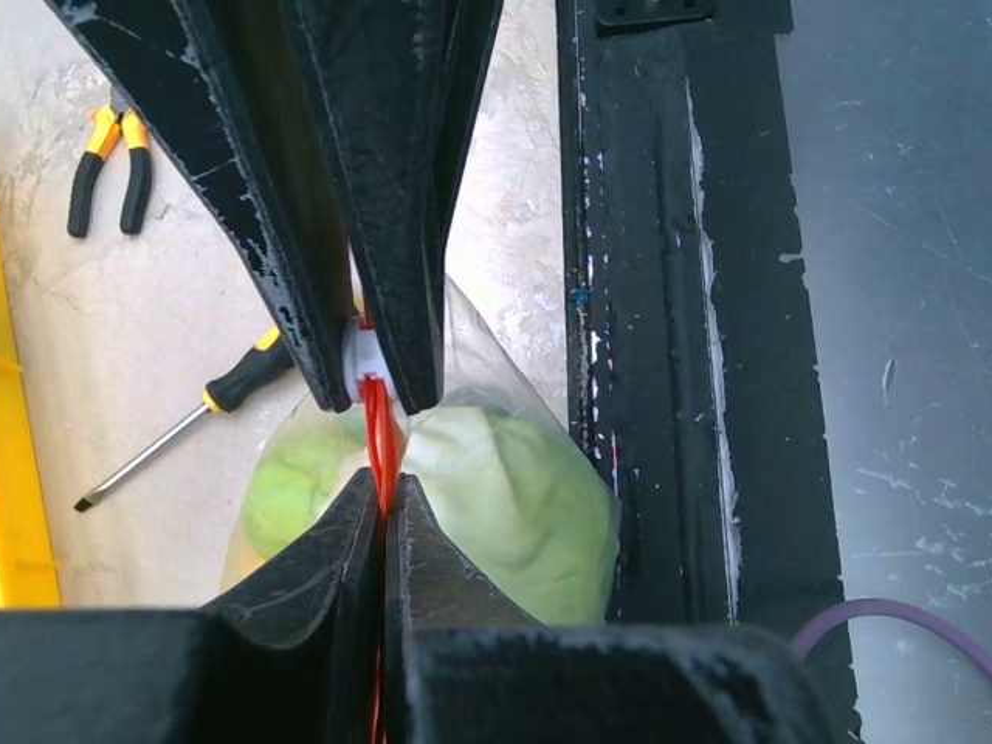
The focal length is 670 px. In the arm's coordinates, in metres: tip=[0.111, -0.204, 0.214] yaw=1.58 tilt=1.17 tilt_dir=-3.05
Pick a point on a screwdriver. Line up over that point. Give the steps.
Screwdriver: at (265, 363)
Where the gripper would land: (486, 548)
Gap right in the picture ≈ -0.116 m
Gap up in the picture ≈ 0.098 m
Picture right, in the arm's axes = (cos(yaw), sin(yaw)) = (cos(1.58), sin(1.58)) = (-0.009, 1.000)
Picture up, in the arm's axes = (-sin(yaw), cos(yaw)) = (-1.000, -0.009)
Move = gap right × picture right + gap up × picture up = -0.116 × (-0.009, 1.000) + 0.098 × (-1.000, -0.009) = (-0.097, -0.117) m
Goal = tip + move = (0.111, -0.204) + (-0.097, -0.117) = (0.014, -0.321) m
Length of the move = √((-0.097)² + (-0.117)²) = 0.152 m
Already lined up (within 0.02 m)? 0.152 ≥ 0.02, so no
